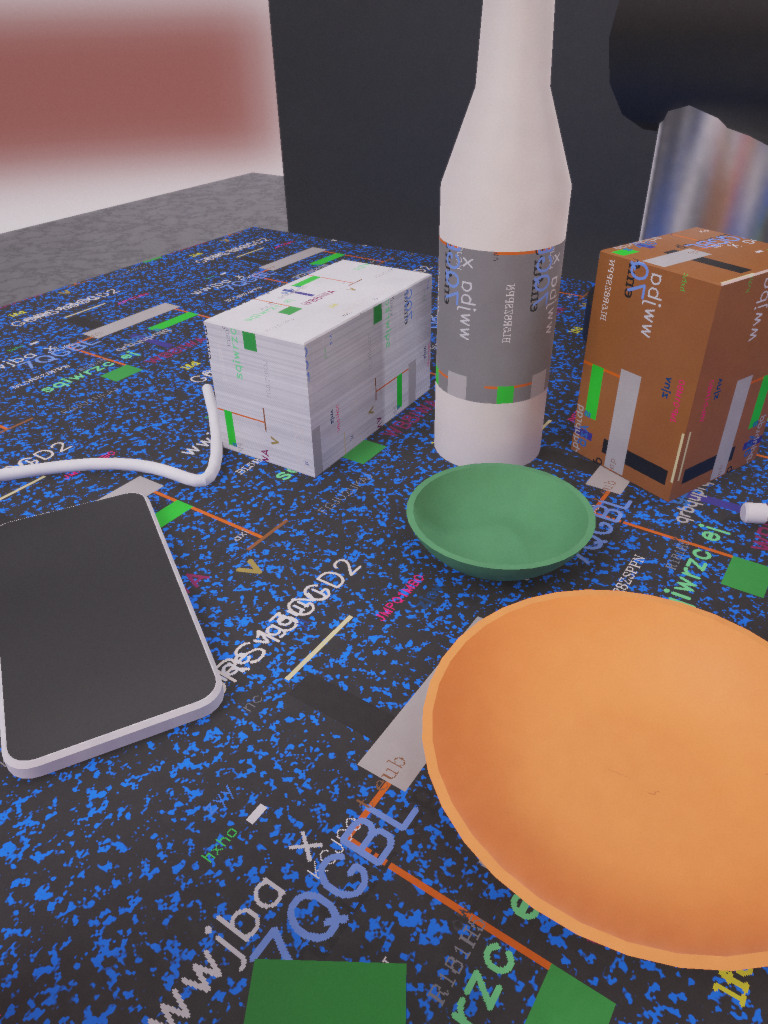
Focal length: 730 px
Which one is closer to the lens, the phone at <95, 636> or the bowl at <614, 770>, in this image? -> the bowl
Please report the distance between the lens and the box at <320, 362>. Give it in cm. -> 36.3 centimetres
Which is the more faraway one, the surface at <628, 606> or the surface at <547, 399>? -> the surface at <547, 399>
